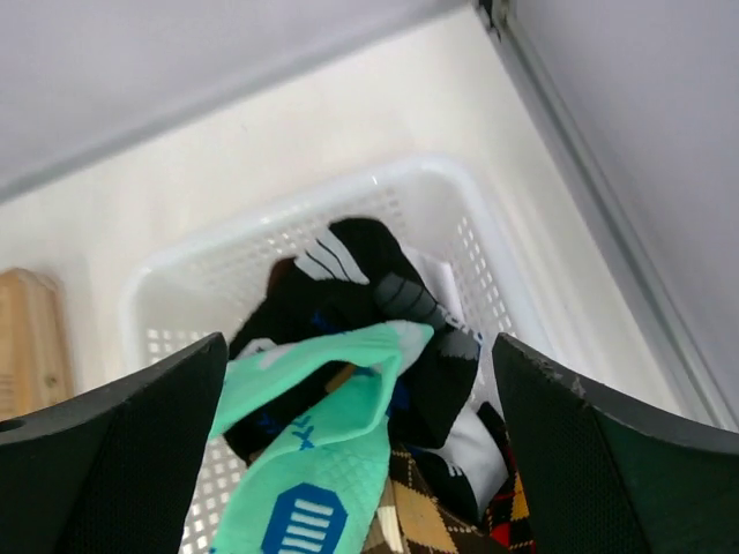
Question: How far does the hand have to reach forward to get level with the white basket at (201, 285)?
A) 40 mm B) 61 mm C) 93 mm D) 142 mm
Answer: D

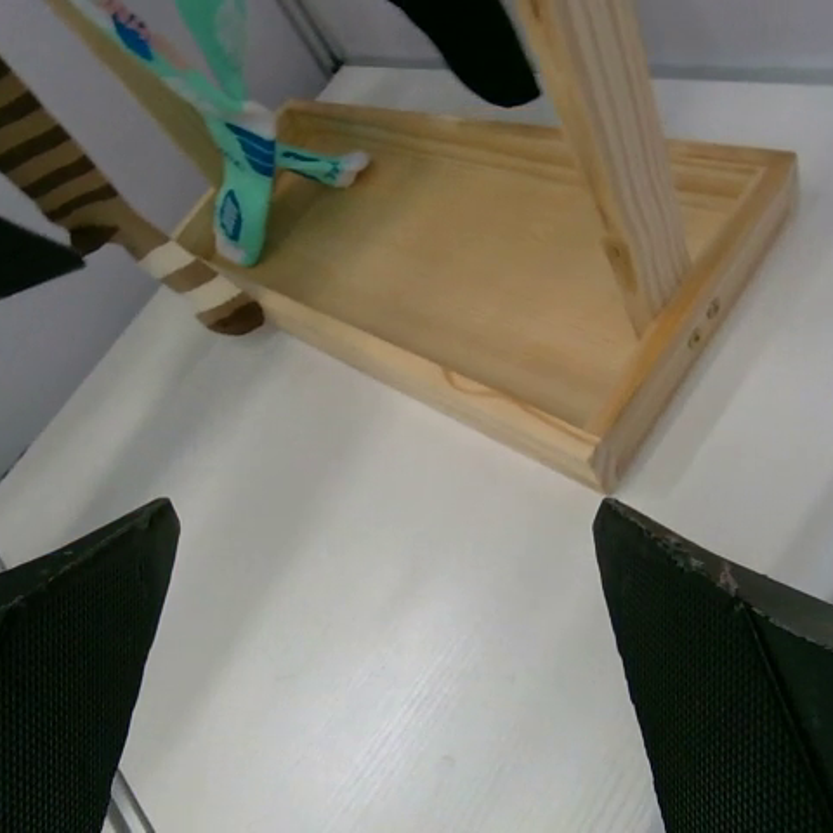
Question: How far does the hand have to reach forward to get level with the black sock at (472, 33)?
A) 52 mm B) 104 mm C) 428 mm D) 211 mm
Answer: C

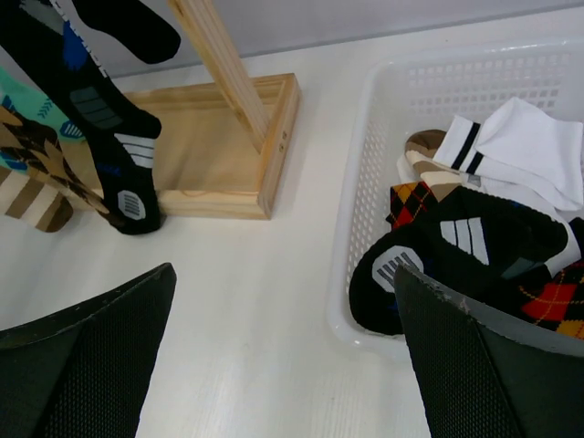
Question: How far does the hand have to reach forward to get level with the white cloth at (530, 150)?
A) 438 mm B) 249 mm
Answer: B

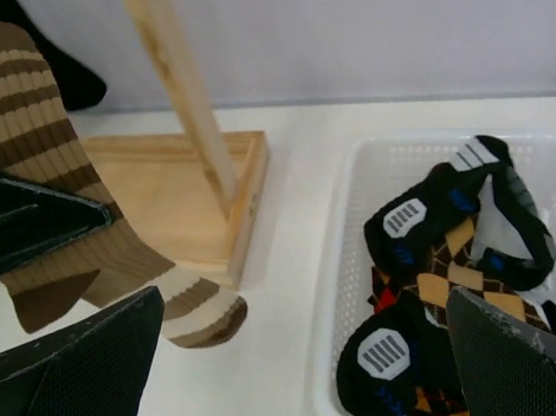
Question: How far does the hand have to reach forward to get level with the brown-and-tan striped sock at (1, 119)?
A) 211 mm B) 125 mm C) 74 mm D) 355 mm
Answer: B

